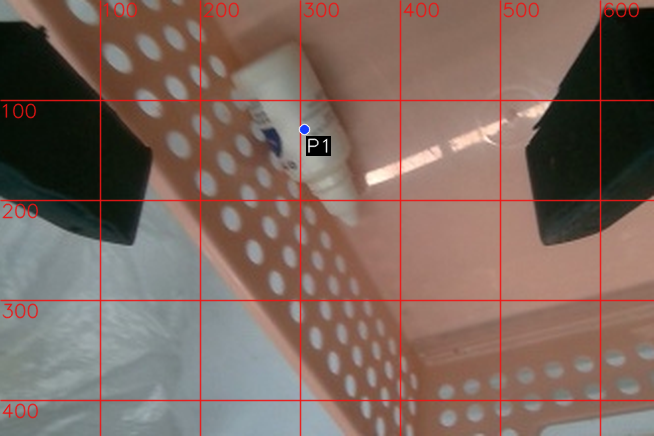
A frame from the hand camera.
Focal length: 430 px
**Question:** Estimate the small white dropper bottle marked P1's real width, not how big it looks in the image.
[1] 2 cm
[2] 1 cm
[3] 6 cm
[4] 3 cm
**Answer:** 4

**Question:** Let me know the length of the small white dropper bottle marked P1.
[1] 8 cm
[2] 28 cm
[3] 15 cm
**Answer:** 1

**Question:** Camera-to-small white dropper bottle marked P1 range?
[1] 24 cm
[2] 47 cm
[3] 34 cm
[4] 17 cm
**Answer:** 4

